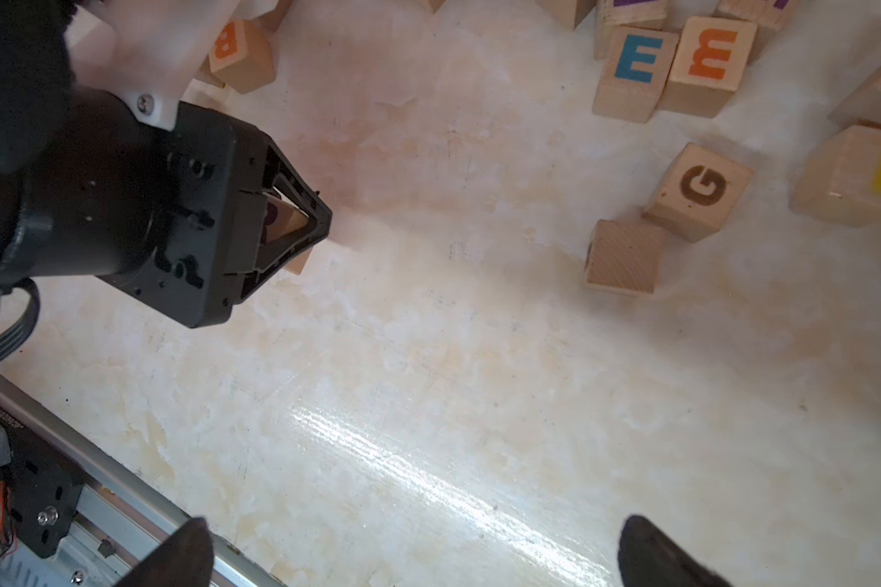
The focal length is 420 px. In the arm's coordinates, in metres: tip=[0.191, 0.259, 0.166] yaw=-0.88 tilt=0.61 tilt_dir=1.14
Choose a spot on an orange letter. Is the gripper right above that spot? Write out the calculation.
Orange letter: at (711, 35)
Where the gripper would land: (491, 422)
Gap right in the image ≈ 0.106 m
Gap up in the image ≈ 0.176 m
Image right, in the arm's axes = (cos(yaw), sin(yaw)) = (cos(-0.88), sin(-0.88)) = (0.637, -0.771)
Image up, in the arm's axes = (-sin(yaw), cos(yaw)) = (0.771, 0.637)
Move = gap right * image right + gap up * image up = 0.106 * (0.637, -0.771) + 0.176 * (0.771, 0.637) = (0.203, 0.030) m
Target = tip + move = (0.191, 0.259) + (0.203, 0.030) = (0.394, 0.289) m
Length of the move = sqrt(0.203^2 + 0.030^2) = 0.205 m
Lined up (within 0.02 m)? 0.205 >= 0.02, so no
